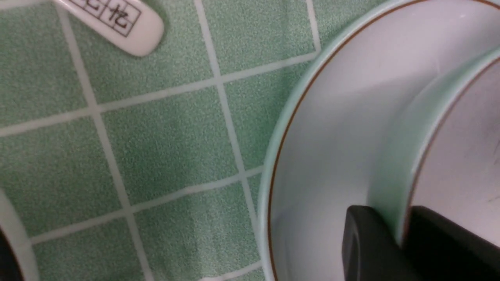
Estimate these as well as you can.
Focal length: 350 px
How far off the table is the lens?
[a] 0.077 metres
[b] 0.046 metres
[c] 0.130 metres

[c]

